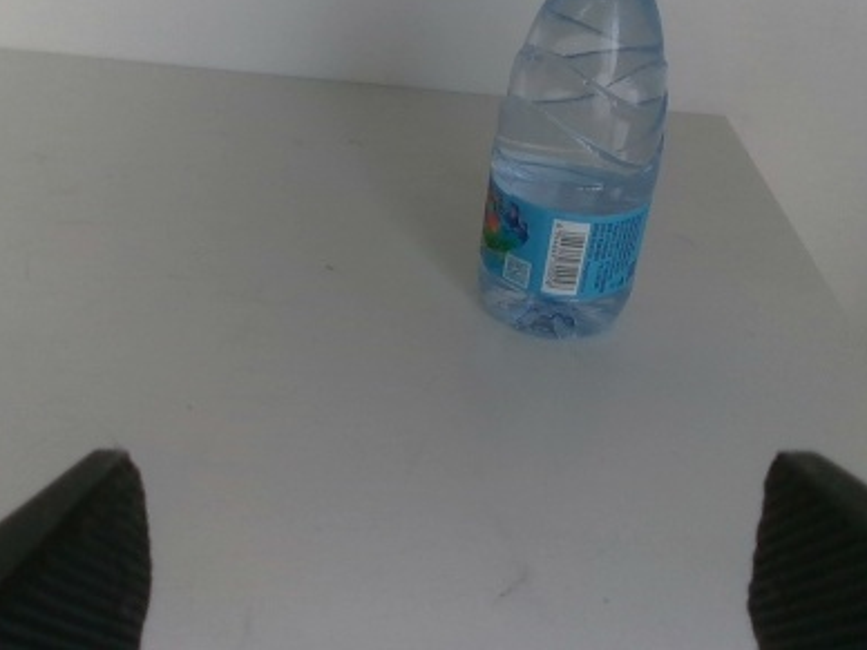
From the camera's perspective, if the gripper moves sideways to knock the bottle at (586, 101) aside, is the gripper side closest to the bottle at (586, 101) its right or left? Right
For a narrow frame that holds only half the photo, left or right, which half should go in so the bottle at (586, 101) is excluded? Left
